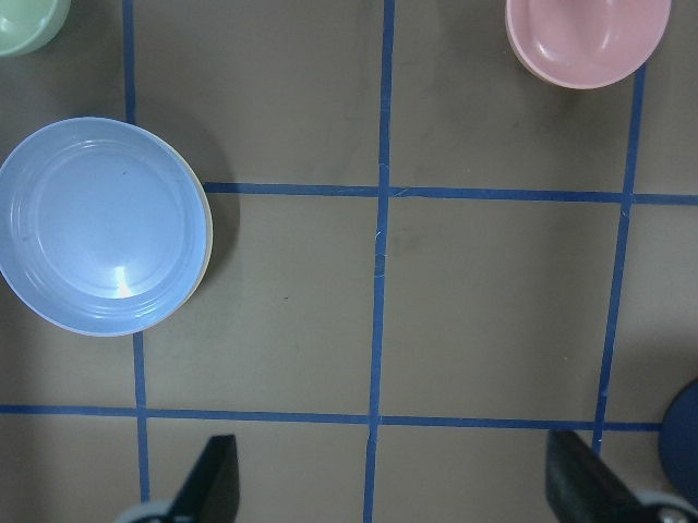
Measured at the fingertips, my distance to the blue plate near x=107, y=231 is 435 mm.
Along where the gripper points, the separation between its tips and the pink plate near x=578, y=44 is 334 mm.
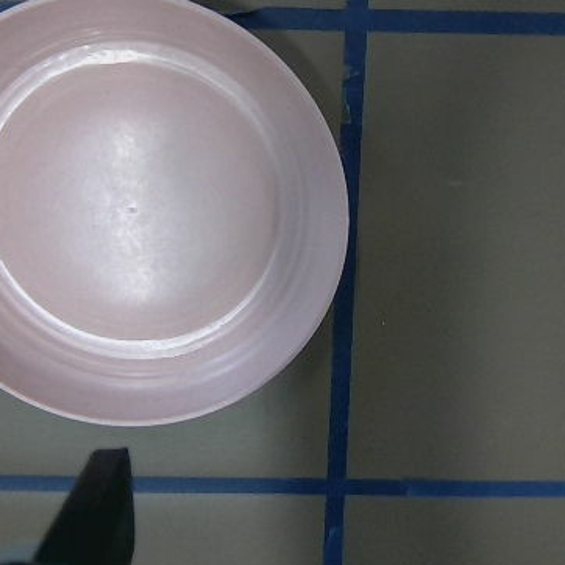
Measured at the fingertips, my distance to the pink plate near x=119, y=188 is 215 mm.
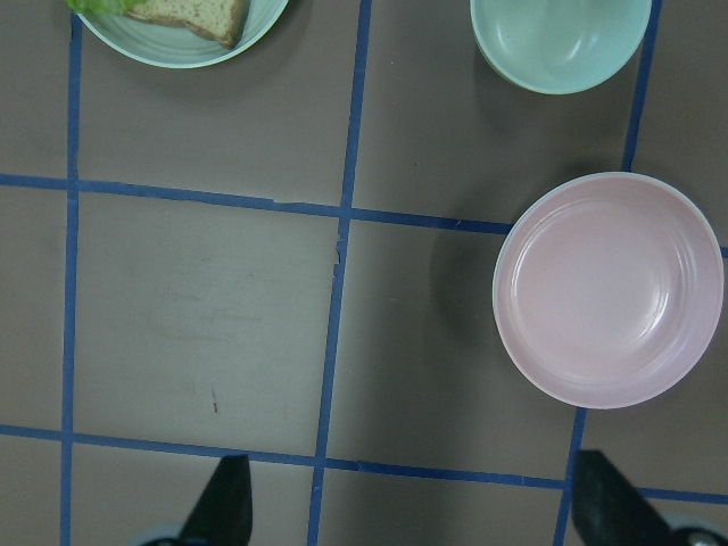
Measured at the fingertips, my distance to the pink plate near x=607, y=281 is 382 mm.
